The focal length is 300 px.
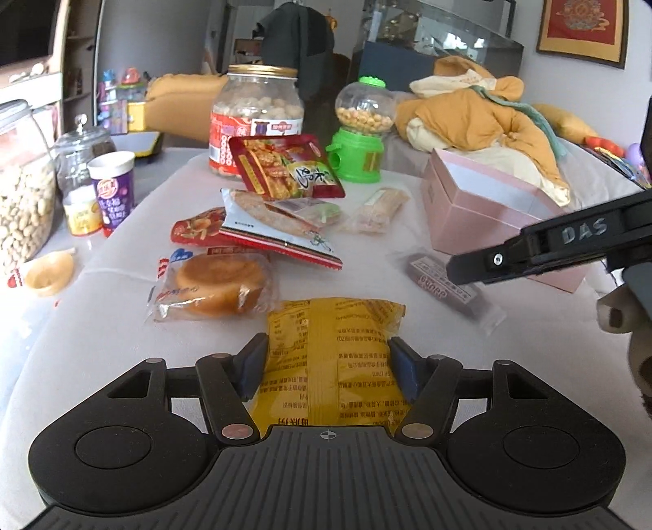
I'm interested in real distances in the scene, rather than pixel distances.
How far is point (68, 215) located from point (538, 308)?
0.652 metres

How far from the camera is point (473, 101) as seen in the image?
3.039 feet

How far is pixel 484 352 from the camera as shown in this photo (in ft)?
0.604

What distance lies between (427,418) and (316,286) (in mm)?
152

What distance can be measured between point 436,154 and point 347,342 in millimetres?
332

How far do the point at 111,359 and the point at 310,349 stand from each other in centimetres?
11.0

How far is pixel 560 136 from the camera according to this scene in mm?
895

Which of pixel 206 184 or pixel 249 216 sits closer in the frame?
pixel 249 216

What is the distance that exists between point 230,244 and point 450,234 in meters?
0.198

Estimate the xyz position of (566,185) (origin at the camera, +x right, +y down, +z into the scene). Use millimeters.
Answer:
(892, -311, 844)

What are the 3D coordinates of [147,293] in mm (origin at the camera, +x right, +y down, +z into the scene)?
(-116, 16, 173)

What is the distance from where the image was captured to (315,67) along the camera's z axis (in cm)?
120.3

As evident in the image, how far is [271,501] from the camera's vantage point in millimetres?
40

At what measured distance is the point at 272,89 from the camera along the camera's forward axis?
1.004 feet

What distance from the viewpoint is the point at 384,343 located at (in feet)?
0.436

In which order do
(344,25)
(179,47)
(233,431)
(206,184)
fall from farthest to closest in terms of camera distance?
(344,25) > (179,47) > (206,184) > (233,431)

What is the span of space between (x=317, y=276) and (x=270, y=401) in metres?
0.119

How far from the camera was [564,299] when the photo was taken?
26.0 cm

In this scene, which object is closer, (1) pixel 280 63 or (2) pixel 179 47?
(1) pixel 280 63

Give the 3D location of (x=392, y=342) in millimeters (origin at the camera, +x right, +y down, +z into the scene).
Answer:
(28, 32, 128)

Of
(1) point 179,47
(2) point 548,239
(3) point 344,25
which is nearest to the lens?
(2) point 548,239

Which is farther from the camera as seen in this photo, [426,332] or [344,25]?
[344,25]

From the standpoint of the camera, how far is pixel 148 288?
0.582ft
